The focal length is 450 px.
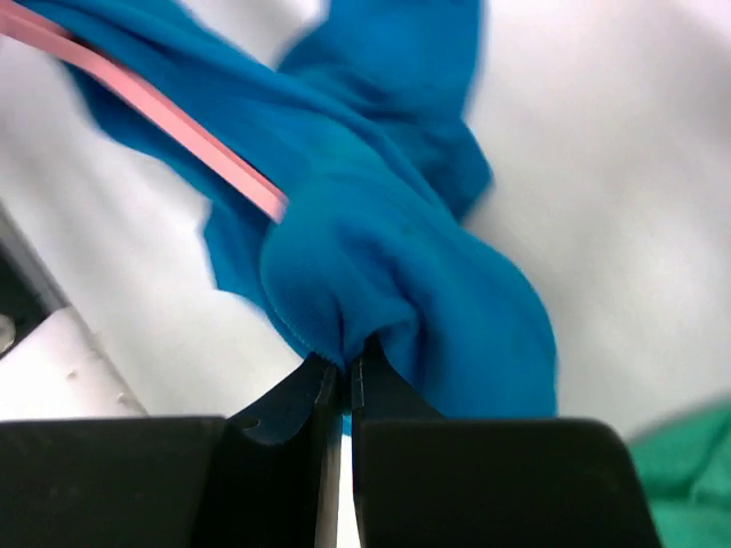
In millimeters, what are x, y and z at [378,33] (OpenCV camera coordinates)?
(8, -172, 317)

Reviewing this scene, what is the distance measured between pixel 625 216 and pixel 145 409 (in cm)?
36.8

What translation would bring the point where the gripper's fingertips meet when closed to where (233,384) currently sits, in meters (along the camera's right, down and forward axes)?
(-0.091, 0.058, 0.175)

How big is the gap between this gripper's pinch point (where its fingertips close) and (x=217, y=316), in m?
0.210

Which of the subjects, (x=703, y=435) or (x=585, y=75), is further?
(x=585, y=75)

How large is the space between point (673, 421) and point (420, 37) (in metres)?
0.312

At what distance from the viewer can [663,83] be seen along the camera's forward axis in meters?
0.313

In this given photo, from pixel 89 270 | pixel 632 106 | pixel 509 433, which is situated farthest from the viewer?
pixel 89 270

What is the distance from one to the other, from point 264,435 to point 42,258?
1.227 ft

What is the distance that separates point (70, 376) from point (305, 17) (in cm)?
32.7

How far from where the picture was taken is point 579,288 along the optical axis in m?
0.307

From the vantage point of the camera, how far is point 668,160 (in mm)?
308

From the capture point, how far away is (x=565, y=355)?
0.304 meters

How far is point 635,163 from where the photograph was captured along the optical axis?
31.0 centimetres

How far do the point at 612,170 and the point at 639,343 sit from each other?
0.392 ft

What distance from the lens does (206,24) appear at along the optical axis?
1.158ft

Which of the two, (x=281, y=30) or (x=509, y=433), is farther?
(x=281, y=30)

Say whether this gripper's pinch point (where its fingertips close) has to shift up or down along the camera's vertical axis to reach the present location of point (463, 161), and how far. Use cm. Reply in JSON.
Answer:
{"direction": "up", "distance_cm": 10.0}

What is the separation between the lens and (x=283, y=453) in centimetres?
4.2

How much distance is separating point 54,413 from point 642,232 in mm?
444

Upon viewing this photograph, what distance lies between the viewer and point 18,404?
33.8cm

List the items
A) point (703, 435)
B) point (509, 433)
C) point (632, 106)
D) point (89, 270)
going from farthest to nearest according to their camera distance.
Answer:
point (89, 270), point (632, 106), point (703, 435), point (509, 433)

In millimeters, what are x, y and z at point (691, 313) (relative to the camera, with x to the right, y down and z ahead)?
(216, 24, 298)

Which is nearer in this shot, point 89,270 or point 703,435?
point 703,435

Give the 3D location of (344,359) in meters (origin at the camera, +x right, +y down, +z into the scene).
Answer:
(-0.006, 0.020, 0.111)

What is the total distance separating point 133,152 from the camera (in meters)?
0.350

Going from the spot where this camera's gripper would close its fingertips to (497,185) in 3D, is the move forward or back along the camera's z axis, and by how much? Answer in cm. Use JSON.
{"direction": "forward", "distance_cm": 17.0}
